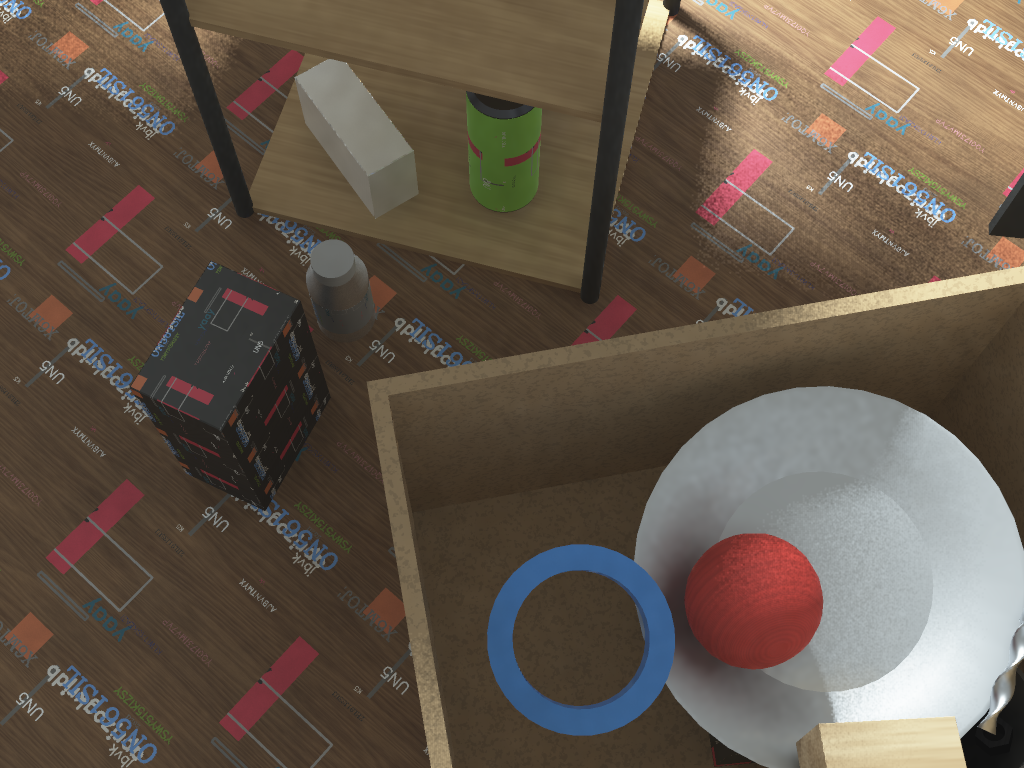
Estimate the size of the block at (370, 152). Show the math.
True span ≈ 12.0 cm
Edges: (310, 69), (405, 200)
Apparent span = √((405 - 310)² + (200 - 69)²) = 162 px
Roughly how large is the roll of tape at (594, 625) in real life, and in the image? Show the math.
True span ≈ 10.3 cm
Edges: (514, 706), (647, 573)
Apparent span = √((647 - 514)² + (706 - 573)²) = 188 px
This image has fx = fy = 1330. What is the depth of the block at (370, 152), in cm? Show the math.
Distance from the camera = focal length · true span / apparent span = 1330 · 12.0 / 162 = 98.5 cm
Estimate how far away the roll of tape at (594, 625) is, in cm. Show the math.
Distance from the camera = focal length · true span / apparent span = 1330 · 10.3 / 188 = 72.9 cm
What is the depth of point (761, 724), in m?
0.76
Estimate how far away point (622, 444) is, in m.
0.89
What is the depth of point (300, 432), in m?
0.94
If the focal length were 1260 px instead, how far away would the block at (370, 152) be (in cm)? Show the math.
Distance from the camera = focal length · true span / apparent span = 1260 · 12.0 / 162 = 93.3 cm
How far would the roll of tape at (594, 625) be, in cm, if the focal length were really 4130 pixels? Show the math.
Distance from the camera = focal length · true span / apparent span = 4130 · 10.3 / 188 = 226.3 cm
